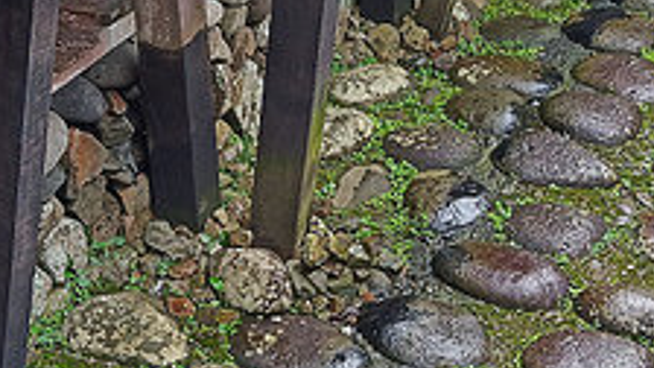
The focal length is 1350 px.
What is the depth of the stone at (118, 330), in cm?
277.6
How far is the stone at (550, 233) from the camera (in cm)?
405.4
